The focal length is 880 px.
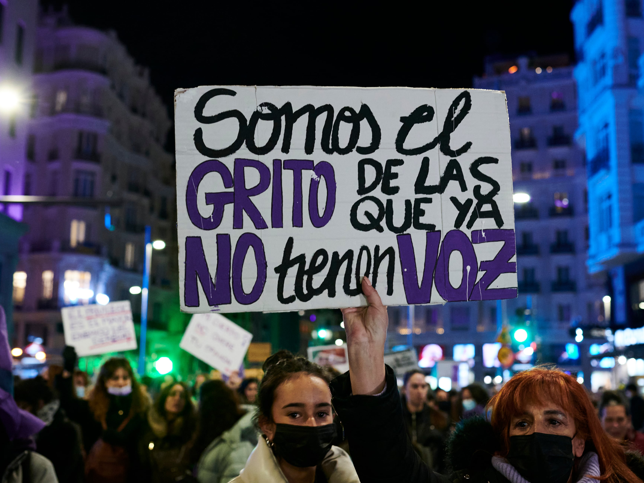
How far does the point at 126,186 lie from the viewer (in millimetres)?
67536

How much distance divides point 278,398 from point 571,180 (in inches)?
2715

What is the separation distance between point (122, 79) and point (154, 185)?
9788 millimetres

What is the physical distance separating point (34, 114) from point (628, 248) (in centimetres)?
3950

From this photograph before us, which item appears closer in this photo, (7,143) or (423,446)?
(423,446)

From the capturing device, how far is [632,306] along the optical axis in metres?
38.7

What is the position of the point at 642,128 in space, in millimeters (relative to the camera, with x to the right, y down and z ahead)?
(13680, -4838, 36883)

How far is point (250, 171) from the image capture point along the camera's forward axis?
323 centimetres

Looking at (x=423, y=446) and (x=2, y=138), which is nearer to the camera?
(x=423, y=446)

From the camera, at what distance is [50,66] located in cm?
6276

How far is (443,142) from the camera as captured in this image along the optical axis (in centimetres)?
334

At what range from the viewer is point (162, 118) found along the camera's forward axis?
7815cm

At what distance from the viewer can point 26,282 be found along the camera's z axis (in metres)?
59.7

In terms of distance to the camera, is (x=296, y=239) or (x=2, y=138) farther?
(x=2, y=138)

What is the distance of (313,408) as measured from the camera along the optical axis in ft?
12.2

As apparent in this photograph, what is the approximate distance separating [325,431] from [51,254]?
58.8 meters

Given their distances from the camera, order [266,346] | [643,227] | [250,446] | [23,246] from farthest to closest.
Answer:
1. [23,246]
2. [643,227]
3. [266,346]
4. [250,446]

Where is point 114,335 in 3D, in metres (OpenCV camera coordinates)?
(-2.93, 1.33, 12.50)

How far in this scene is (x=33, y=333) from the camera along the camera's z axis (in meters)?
58.2

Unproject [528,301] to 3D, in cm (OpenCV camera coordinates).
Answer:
(1606, 464, 6799)

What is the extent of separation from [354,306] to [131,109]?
6882cm

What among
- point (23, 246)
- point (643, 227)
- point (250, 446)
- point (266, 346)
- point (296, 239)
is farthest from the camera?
point (23, 246)

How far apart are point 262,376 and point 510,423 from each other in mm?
1319
